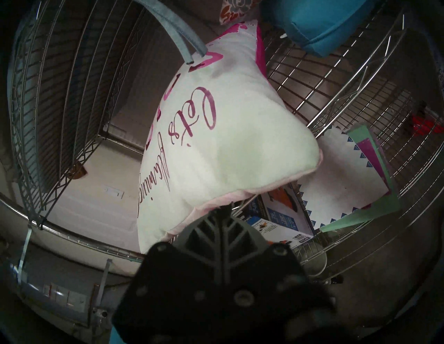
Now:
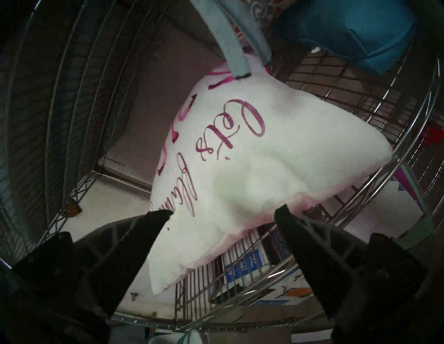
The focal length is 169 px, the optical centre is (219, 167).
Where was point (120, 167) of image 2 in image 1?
[123, 133]
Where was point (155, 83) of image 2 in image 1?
[156, 57]
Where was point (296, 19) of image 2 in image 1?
[272, 7]
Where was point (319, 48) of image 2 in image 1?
[286, 34]
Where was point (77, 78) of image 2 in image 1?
[89, 55]
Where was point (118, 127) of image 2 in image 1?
[121, 96]
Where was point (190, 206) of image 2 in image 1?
moved
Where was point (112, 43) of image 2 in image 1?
[117, 25]
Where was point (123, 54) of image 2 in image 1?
[127, 33]
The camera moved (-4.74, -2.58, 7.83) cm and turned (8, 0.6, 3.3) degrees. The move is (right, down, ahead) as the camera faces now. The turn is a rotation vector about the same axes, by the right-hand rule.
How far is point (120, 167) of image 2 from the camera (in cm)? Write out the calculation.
Same point in image 1: (123, 133)
Lens distortion: too large to triangulate
Depth: about 73.1 cm
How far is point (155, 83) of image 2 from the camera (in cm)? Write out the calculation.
Same point in image 1: (156, 57)
Lens distortion: too large to triangulate
Depth: about 58.2 cm
